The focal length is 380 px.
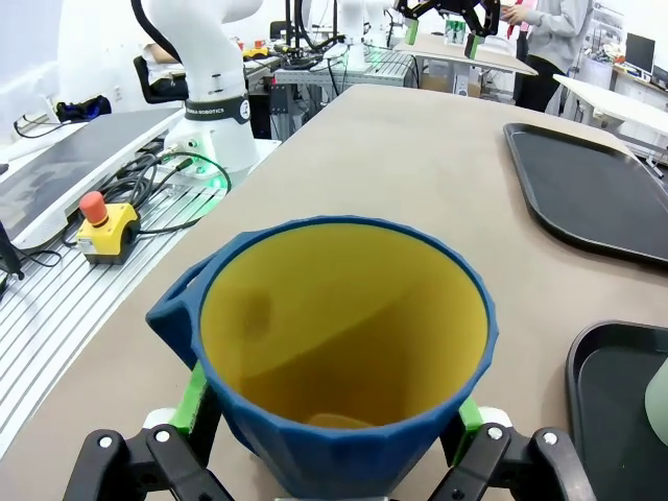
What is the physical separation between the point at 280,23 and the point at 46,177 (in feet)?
11.046

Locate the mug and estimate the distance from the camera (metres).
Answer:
(344, 343), 0.144 metres

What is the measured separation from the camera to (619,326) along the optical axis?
211 mm

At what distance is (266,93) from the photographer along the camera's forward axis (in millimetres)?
2158

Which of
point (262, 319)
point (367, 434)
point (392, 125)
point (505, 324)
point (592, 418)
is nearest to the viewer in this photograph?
point (367, 434)

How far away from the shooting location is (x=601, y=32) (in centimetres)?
292.2

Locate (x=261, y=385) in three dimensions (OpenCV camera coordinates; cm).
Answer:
(-2.8, 4.7, 13.4)

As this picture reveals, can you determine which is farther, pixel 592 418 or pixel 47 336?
pixel 47 336

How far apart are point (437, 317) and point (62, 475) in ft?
0.704

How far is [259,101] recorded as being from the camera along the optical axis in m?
2.164

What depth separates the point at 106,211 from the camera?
49.7 centimetres

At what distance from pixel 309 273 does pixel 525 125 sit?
57.2cm

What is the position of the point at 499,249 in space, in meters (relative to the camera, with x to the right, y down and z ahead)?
(0.142, -0.010, 0.305)

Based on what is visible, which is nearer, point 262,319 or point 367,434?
point 367,434

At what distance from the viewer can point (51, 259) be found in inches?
19.96

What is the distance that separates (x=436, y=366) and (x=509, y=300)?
172 mm

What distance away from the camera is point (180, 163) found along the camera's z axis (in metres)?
0.663

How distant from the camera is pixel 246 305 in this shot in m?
0.116
